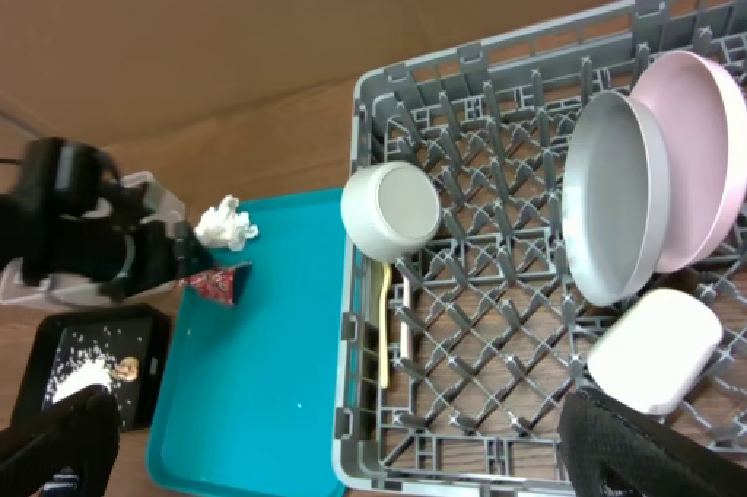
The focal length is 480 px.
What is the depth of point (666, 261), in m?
0.382
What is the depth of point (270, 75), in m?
0.800
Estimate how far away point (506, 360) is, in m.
0.471
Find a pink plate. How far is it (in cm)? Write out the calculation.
Location: (687, 89)
Opposite edges: (683, 52), (710, 252)
Size in the image = √((710 - 683)² + (252 - 52)²) = 202 px
True size ≈ 16.0 cm
Distance from the camera = focal length × true size / size in the image = 480 × 16.0 / 202 = 38.0 cm
